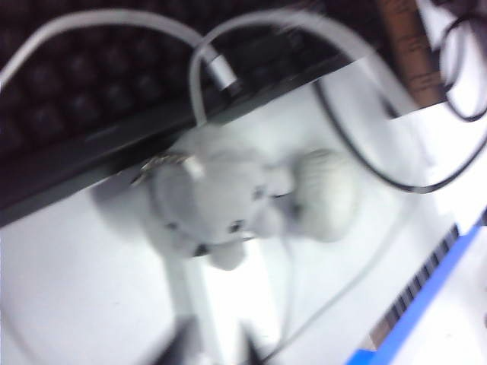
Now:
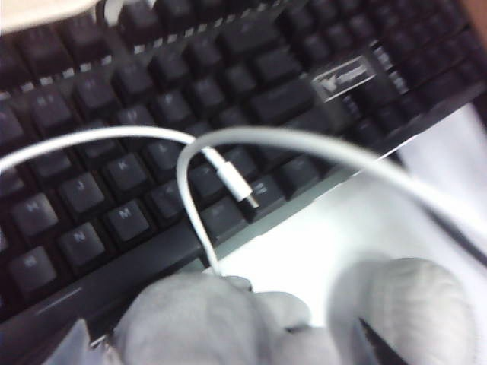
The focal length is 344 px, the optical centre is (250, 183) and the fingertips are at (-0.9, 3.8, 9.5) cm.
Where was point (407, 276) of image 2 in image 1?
[321, 156]
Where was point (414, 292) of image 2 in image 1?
[325, 164]
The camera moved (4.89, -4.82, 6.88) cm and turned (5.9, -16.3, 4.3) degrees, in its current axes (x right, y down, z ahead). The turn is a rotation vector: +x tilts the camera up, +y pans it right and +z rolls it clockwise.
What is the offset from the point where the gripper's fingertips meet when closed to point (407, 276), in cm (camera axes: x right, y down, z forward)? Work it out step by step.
Same point in image 1: (321, 156)
Lens distortion: small
With the camera's turn undone = (321, 156) rotated by (-5.9, 16.3, -4.3) degrees = (431, 181)
Parallax in y = 181 - 276 = -95 px
Pixels from centre = 181 - 183 = -2 px
Depth = (focal length * move down - pixels from centre * move ahead) / parallax = (344 * (-4.82) - (-2) * 6.88) / (-95) = (-1658.08 - (-13.76)) / (-95) = -1644.32 / (-95) = 17.3 cm
Right of the camera = (x - centre x) * depth / focal length = (407 - 250) * 17.3 / 344 = 7.9 cm
Down from the camera = (y - centre y) * depth / focal length = (276 - 183) * 17.3 / 344 = 4.7 cm
From the fingertips = (right, down, depth) - fingertips = (7.9, 4.7, 17.3) - (-0.9, 3.8, 9.5) = (8.8, 0.9, 7.8) cm
Is that point where the fingertips would close? no
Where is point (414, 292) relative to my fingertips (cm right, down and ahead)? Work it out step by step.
Same point in image 1: (325, 164)
Lens distortion: small
With the camera's turn undone = (325, 164) rotated by (-5.9, 16.3, -4.3) degrees = (437, 189)
Parallax in y = 189 - 292 = -103 px
Pixels from centre = 189 - 183 = 6 px
Depth = (focal length * move down - pixels from centre * move ahead) / parallax = (344 * (-4.82) - 6 * 6.88) / (-103) = (-1658.08 - 41.28) / (-103) = -1699.36 / (-103) = 16.5 cm
Right of the camera = (x - centre x) * depth / focal length = (414 - 250) * 16.5 / 344 = 7.9 cm
Down from the camera = (y - centre y) * depth / focal length = (292 - 183) * 16.5 / 344 = 5.2 cm
From the fingertips = (right, down, depth) - fingertips = (7.9, 5.2, 16.5) - (-0.9, 3.8, 9.5) = (8.8, 1.4, 7.0) cm
Is that point where the fingertips would close? no
